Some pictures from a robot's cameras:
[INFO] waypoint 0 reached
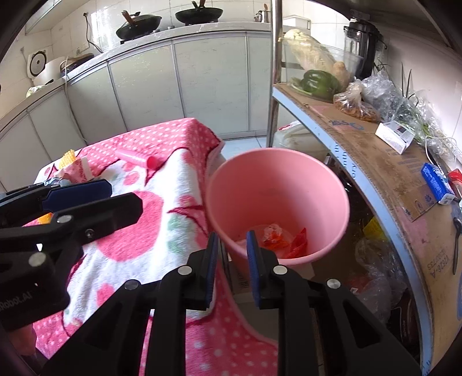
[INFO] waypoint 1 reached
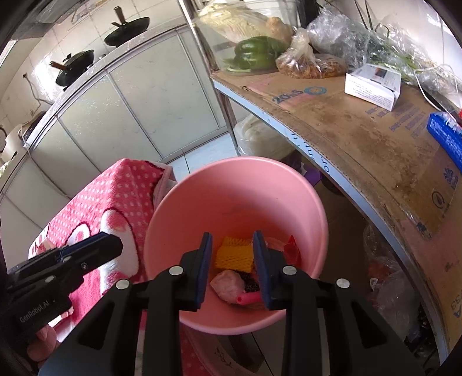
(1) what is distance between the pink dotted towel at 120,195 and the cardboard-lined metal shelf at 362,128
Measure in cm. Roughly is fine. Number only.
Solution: 32
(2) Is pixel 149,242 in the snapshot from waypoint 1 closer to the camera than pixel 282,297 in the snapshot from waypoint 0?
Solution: Nope.
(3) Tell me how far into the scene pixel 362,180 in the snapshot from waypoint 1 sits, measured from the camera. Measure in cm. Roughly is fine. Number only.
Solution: 11
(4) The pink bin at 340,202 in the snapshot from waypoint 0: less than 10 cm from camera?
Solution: Nope.
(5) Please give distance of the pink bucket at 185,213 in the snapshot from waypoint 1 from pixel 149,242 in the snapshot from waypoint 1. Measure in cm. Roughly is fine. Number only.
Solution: 8
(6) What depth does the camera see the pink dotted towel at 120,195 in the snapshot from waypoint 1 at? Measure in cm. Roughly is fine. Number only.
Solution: 24
